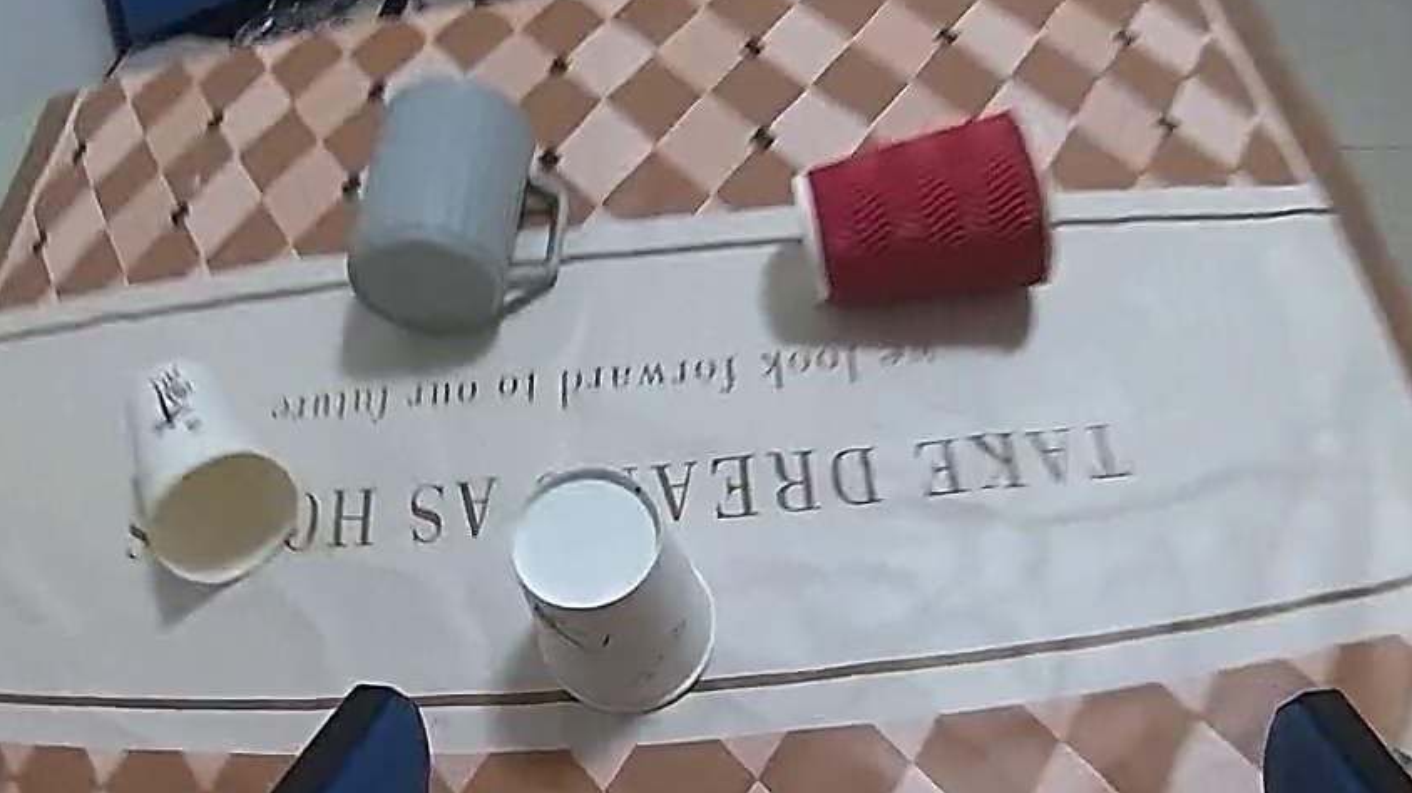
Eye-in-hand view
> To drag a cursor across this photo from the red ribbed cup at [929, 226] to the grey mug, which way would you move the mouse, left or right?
left
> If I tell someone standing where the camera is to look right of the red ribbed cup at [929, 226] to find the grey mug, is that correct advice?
no
